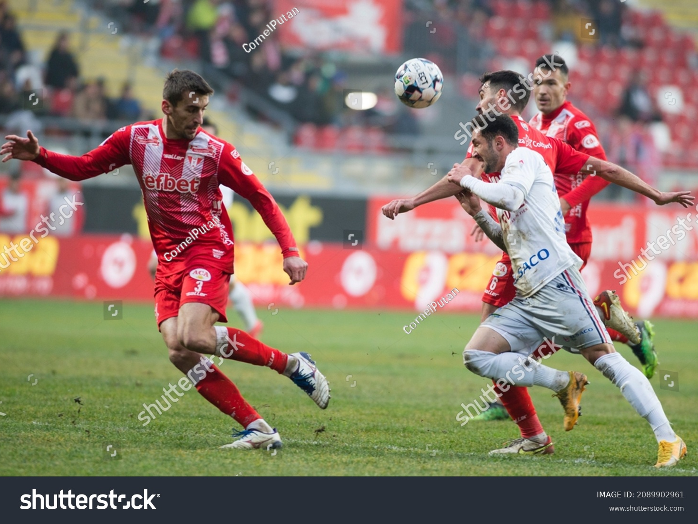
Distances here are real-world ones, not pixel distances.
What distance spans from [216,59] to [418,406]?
14145 mm

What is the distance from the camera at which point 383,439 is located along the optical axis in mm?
6269

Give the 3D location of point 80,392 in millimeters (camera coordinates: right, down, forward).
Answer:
(-2319, 1128, 7733)

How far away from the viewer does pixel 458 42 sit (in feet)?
73.9

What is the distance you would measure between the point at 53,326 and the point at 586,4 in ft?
62.2

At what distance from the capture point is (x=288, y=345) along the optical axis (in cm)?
1148

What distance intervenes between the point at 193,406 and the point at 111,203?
393 inches

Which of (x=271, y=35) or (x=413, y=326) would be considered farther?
(x=271, y=35)

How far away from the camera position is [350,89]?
72.0ft

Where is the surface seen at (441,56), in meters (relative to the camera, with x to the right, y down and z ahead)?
(2.31, -5.17, 22.53)

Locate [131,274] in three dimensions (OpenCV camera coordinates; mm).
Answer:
(-3896, 222, 16089)

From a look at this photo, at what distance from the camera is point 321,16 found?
23674mm

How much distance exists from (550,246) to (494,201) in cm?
56

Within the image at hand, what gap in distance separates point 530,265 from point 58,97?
1489 centimetres

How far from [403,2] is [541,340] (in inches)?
776

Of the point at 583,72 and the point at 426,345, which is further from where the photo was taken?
the point at 583,72

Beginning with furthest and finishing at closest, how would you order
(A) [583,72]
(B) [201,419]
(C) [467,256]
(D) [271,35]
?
1. (A) [583,72]
2. (D) [271,35]
3. (C) [467,256]
4. (B) [201,419]

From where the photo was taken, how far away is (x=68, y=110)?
18375 millimetres

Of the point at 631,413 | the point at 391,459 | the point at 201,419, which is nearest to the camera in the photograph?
the point at 391,459

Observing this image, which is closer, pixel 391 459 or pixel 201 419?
pixel 391 459

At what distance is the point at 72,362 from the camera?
9664mm

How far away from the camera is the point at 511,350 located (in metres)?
5.77

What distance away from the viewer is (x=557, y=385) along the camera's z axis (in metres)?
5.81
